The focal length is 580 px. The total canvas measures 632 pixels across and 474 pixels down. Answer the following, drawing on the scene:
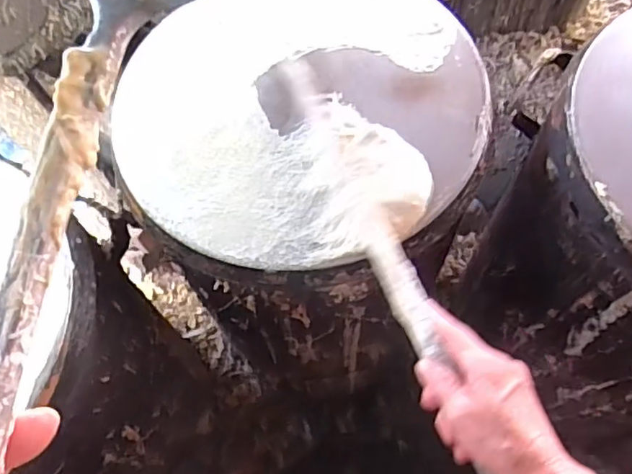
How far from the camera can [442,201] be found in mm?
531

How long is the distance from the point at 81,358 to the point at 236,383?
57.4 centimetres

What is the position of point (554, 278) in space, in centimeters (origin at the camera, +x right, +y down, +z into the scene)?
(25.6, 4.5, 63.7)

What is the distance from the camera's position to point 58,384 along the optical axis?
48.1 cm

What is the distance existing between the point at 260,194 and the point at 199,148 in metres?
0.081

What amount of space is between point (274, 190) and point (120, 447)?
0.345 metres

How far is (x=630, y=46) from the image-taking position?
0.579m

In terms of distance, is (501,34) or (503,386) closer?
(503,386)

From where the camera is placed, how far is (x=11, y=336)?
0.181m

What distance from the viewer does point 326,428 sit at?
122.7 cm

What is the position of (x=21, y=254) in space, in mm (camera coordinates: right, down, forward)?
(-98, 6, 187)

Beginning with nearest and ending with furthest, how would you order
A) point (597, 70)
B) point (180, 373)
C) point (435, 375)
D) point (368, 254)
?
1. point (435, 375)
2. point (368, 254)
3. point (597, 70)
4. point (180, 373)

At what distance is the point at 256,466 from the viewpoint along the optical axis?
3.532 feet

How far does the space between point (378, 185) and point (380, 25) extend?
19.9cm

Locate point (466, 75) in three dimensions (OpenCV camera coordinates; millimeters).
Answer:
(150, -162, 587)

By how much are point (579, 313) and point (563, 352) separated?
0.097 metres

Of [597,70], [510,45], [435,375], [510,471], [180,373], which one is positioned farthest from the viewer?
[510,45]

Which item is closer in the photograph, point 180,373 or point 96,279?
point 96,279

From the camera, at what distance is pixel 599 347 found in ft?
2.115

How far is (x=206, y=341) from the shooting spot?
42.83 inches

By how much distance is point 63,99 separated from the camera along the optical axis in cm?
19.7

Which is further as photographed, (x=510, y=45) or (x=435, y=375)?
(x=510, y=45)

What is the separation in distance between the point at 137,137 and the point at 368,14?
0.913ft
